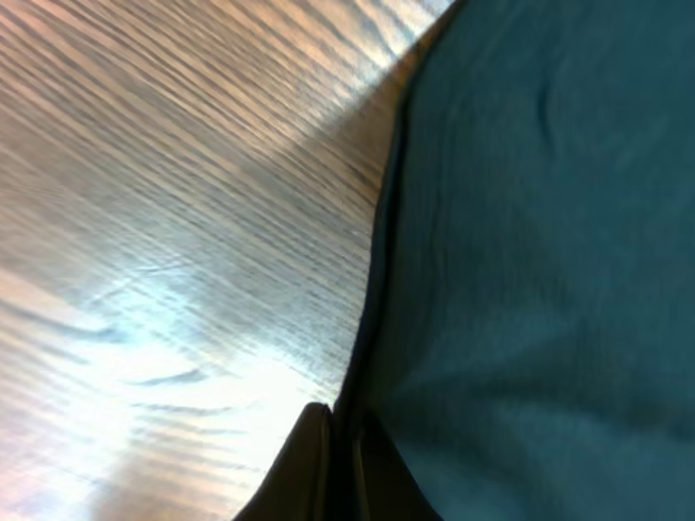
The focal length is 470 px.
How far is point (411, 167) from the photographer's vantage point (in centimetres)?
17.2

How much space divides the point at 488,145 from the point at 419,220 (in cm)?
3.7

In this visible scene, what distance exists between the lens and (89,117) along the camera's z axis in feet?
0.522

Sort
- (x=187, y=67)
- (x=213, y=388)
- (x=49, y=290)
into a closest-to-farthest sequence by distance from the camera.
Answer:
(x=187, y=67) < (x=49, y=290) < (x=213, y=388)

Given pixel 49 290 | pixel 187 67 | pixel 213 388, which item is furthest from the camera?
pixel 213 388

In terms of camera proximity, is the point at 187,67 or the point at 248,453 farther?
the point at 248,453

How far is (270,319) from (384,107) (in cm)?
9.3

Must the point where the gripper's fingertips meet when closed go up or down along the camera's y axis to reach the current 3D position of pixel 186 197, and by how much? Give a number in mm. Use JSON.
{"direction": "up", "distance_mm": 57}

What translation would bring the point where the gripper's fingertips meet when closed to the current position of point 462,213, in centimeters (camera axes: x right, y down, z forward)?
(4.6, -5.2, 8.5)

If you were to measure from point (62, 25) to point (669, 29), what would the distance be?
20.3 centimetres

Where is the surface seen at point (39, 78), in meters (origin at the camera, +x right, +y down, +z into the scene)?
(-0.102, -0.060, 0.154)

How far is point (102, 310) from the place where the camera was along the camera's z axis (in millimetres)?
185

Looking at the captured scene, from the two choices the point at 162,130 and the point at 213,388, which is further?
the point at 213,388

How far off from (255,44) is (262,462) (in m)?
0.178

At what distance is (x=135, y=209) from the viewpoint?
0.562ft

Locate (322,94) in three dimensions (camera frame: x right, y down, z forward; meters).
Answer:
(-0.009, -0.057, 0.161)

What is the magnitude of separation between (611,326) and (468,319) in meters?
0.069

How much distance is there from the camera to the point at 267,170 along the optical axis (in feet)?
0.555

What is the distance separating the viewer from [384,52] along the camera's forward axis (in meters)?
0.157

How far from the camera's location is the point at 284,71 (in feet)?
0.517

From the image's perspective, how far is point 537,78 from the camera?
164 mm

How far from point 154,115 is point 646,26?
0.171 metres

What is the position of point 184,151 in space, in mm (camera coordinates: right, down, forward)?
(-57, -38, 165)

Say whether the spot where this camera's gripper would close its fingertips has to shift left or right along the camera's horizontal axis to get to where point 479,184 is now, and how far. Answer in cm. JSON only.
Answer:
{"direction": "right", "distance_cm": 5.1}

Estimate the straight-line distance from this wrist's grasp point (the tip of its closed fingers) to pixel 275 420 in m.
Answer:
0.125

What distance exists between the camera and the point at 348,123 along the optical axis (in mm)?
165

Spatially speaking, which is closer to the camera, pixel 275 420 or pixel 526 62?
pixel 526 62
